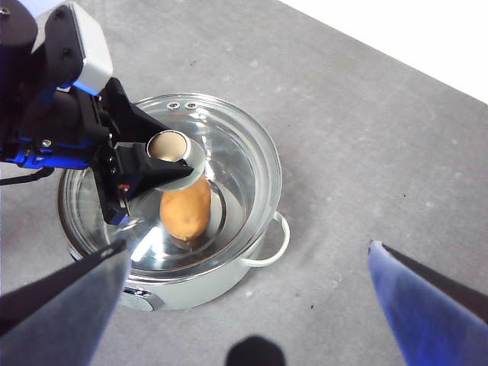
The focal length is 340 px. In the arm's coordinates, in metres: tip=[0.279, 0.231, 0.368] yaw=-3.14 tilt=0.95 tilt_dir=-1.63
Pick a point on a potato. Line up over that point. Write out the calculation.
Potato: pixel (184, 208)
Going straight down, the gripper lands at: (221, 356)
Offset right in the image: about -0.055 m
Offset up in the image: about 0.146 m
Image right, in the arm's axes = (cos(yaw), sin(yaw)) = (cos(-3.14), sin(-3.14)) = (-1.000, -0.002)
Image up, in the arm's axes = (-sin(yaw), cos(yaw)) = (0.002, -1.000)
Move = offset right * image right + offset up * image up = -0.055 * (-1.000, -0.002) + 0.146 * (0.002, -1.000) = (0.055, -0.146) m
Goal = tip + move = (0.279, 0.231) + (0.055, -0.146) = (0.334, 0.085) m
Distance to move = sqrt(0.055^2 + (-0.146)^2) = 0.156 m
Lined up already (within 0.02 m)? 0.156 >= 0.02, so no
